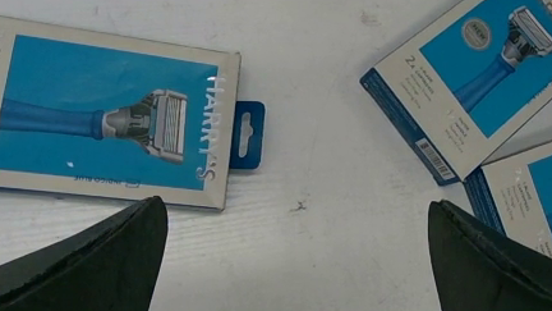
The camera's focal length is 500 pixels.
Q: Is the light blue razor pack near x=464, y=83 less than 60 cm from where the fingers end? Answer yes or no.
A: Yes
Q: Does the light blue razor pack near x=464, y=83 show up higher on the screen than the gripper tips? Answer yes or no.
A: Yes
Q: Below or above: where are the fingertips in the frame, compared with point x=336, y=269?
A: Above
